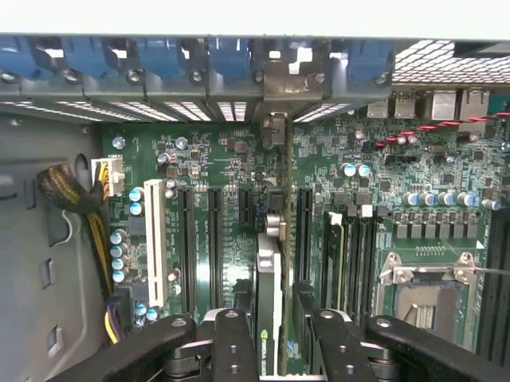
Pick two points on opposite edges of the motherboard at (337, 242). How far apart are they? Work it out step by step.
Physical span ≈ 27.1 cm
Endpoints: (111, 252), (487, 237)
Apparent span = √((487 - 111)² + (252 - 237)²) = 376 px
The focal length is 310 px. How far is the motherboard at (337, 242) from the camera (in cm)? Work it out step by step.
Depth = focal length · physical span / apparent span = 310 · 27.1 / 376 = 22.3 cm
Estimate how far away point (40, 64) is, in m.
0.09
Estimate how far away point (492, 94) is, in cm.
19.7
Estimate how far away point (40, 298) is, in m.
0.16
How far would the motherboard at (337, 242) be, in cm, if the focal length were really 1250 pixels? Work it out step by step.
Depth = focal length · physical span / apparent span = 1250 · 27.1 / 376 = 90.1 cm
